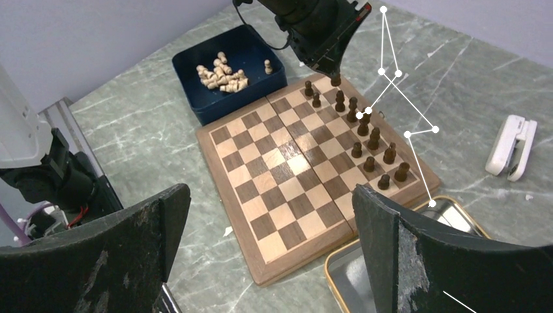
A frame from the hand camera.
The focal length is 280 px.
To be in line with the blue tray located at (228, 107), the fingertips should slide 9.1 centimeters left.
